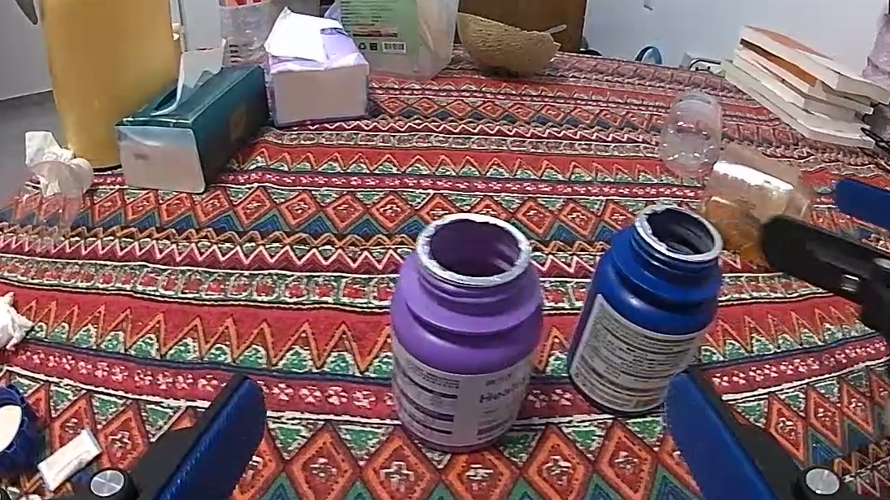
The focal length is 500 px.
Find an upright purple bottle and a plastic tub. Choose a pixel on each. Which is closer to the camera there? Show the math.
Upright purple bottle: at (466, 333), depth ~ 17.2 cm
Plastic tub: at (399, 4), depth ~ 54.9 cm
Comparison: 17.2 < 54.9
Answer: upright purple bottle
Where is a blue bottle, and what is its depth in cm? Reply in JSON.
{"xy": [643, 317], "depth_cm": 20.2}
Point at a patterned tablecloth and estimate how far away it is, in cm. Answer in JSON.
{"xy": [338, 276], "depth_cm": 30.9}
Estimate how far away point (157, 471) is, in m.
0.071
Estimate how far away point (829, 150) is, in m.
0.589
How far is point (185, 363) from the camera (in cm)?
23.9
